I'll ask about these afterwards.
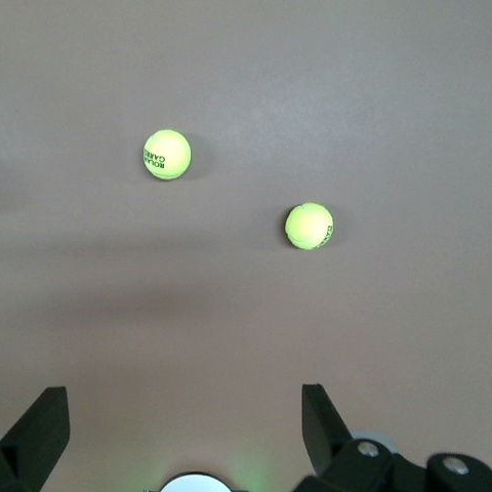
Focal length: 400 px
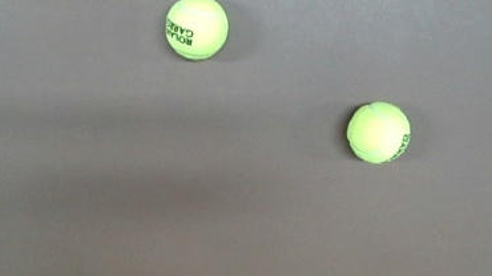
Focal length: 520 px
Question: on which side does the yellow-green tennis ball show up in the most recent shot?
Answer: right

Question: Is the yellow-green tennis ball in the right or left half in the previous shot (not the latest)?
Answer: left

